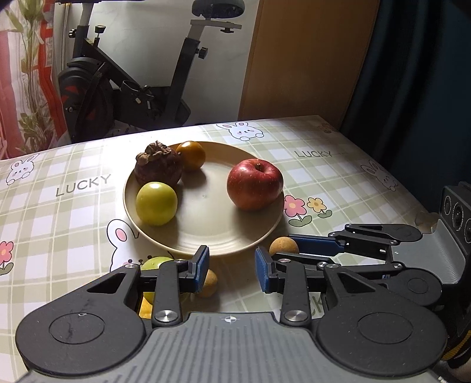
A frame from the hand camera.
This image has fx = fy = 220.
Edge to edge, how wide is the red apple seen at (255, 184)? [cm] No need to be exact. My estimate is 6 centimeters.
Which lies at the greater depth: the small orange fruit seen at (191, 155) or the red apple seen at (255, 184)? I'd go with the small orange fruit.
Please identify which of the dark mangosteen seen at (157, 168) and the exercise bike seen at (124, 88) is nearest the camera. Going with the dark mangosteen.
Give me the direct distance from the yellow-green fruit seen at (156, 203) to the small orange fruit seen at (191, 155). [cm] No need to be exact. That's roughly 10 centimeters.
